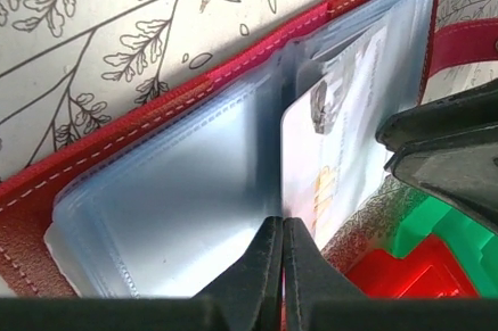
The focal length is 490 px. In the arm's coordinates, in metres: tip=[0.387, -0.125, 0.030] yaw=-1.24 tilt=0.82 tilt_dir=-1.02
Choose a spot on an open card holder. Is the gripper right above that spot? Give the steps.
Open card holder: at (11, 223)
Going straight down, the gripper lands at: (265, 206)
Gap right in the picture ~ -0.063 m
Gap up in the picture ~ 0.041 m (measured parallel to the ground, though from here the point appears below the landing spot)
Picture right, in the arm's axes = (cos(yaw), sin(yaw)) = (cos(-1.24), sin(-1.24)) = (0.325, -0.946)
Picture up, in the arm's axes = (-sin(yaw), cos(yaw)) = (0.946, 0.325)
Move = gap right * picture right + gap up * picture up = -0.063 * (0.325, -0.946) + 0.041 * (0.946, 0.325) = (0.018, 0.073) m
Goal = tip + move = (0.387, -0.125) + (0.018, 0.073) = (0.405, -0.052) m
Distance to move = sqrt(0.018**2 + 0.073**2) = 0.075 m
Lined up (within 0.02 m)? 0.075 >= 0.02, so no
